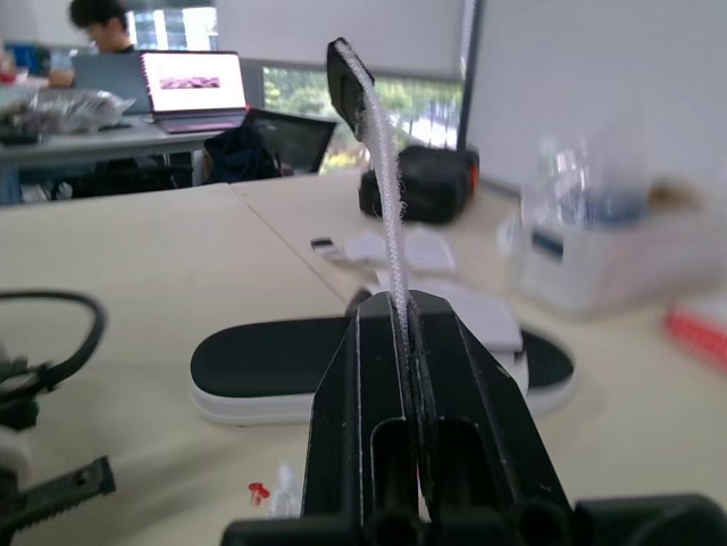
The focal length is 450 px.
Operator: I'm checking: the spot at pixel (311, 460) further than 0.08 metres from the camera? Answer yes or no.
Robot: No
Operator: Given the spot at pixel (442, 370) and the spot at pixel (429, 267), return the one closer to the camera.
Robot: The spot at pixel (442, 370)
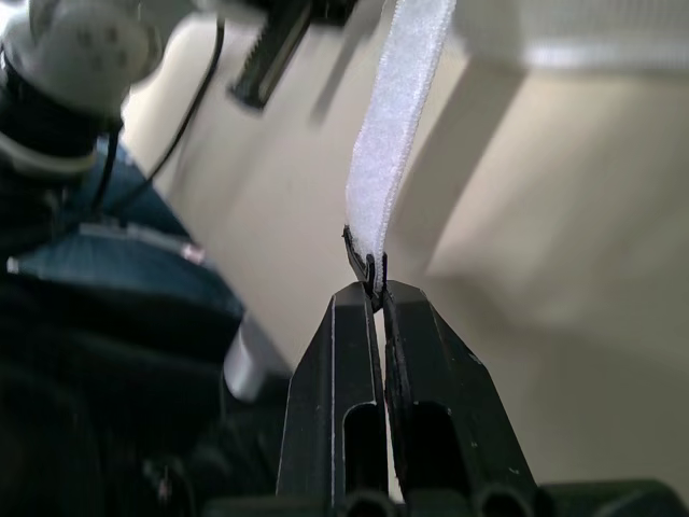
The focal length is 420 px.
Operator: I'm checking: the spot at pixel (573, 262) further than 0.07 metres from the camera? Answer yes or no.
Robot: Yes
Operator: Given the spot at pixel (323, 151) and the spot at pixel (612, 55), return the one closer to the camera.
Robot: The spot at pixel (612, 55)
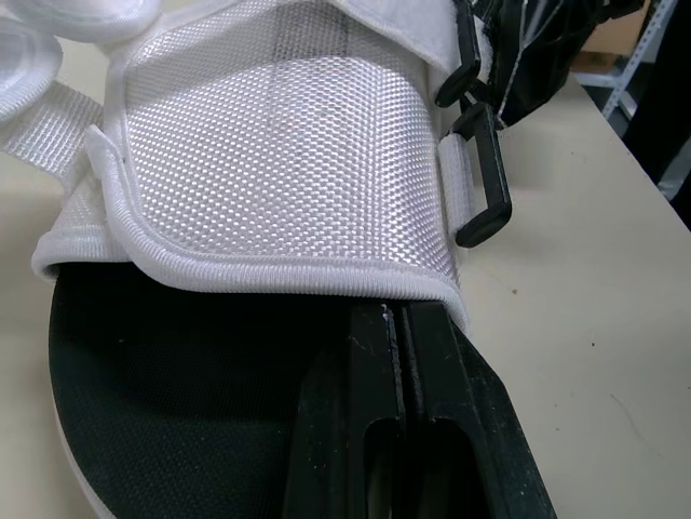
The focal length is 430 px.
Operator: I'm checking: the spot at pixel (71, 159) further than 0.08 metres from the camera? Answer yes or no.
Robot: Yes
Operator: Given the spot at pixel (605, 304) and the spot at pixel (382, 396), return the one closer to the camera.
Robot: The spot at pixel (382, 396)
